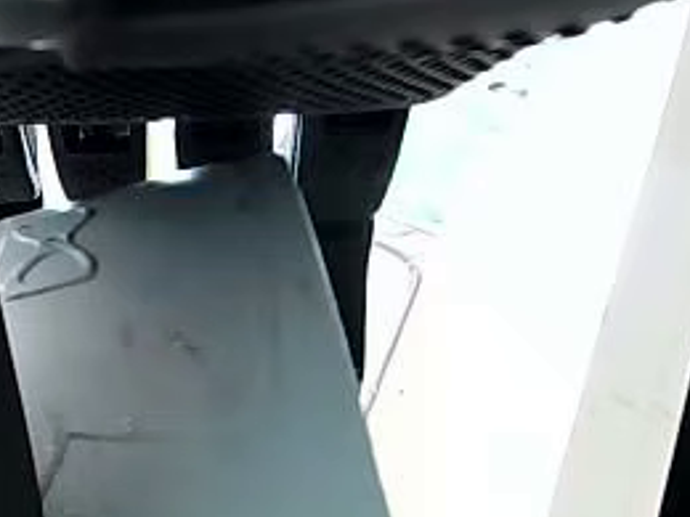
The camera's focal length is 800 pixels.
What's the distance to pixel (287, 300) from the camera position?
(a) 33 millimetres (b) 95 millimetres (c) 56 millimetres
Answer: b
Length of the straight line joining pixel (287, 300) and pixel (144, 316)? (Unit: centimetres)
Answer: 1.7 centimetres.
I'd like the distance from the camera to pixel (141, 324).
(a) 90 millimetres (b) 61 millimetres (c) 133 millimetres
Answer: a
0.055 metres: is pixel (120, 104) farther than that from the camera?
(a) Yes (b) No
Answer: a
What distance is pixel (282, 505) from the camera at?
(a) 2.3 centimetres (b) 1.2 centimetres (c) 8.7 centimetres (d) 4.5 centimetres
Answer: c
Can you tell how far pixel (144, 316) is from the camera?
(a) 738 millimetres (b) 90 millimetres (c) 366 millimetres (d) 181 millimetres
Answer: b
